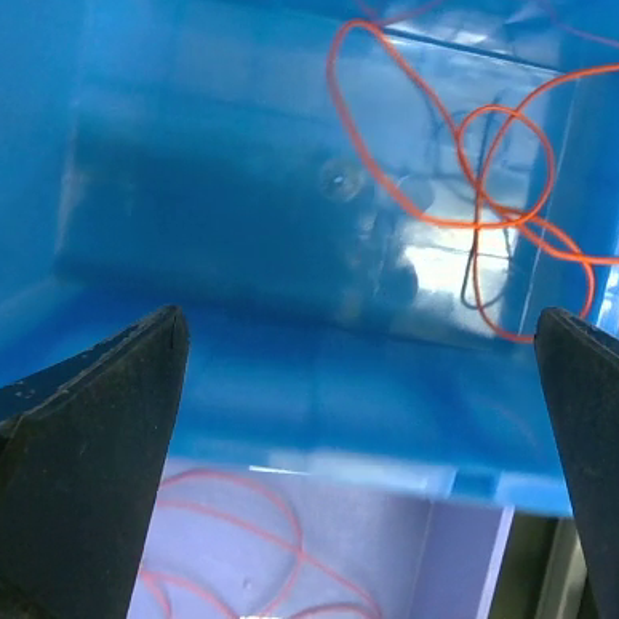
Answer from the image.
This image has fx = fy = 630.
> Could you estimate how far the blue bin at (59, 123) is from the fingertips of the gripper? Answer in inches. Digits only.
6.4
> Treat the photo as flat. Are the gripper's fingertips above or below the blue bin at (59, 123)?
below
